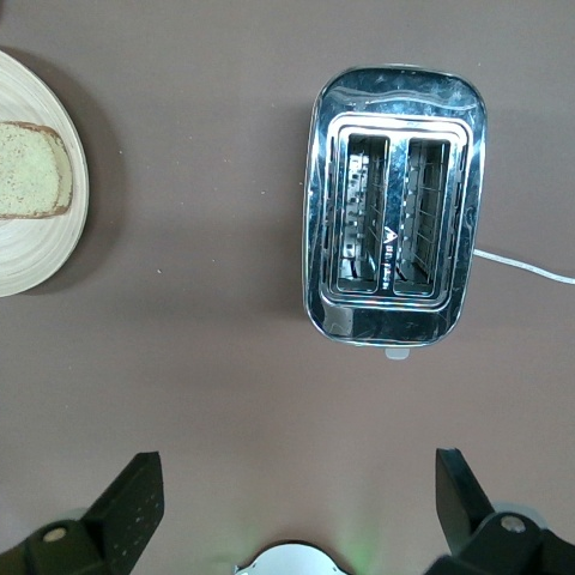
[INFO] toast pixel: 11,167
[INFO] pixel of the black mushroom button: not visible
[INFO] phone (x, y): not in frame
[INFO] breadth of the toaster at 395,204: 15.4 cm
